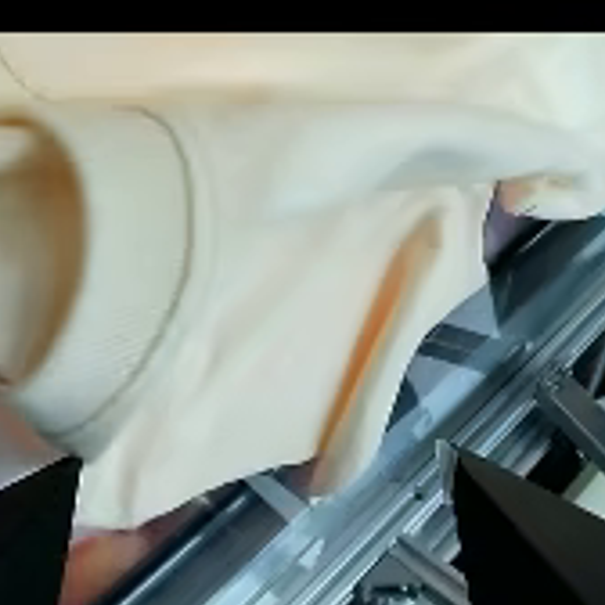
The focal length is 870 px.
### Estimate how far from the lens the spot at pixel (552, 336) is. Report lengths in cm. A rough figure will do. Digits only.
65

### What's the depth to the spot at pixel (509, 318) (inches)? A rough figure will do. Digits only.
21

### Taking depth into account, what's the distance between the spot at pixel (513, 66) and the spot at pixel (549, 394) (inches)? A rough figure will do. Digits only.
12

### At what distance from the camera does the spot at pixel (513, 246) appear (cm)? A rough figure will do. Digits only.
54

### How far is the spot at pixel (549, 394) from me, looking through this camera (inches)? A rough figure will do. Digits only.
24

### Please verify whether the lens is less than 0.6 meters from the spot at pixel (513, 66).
yes

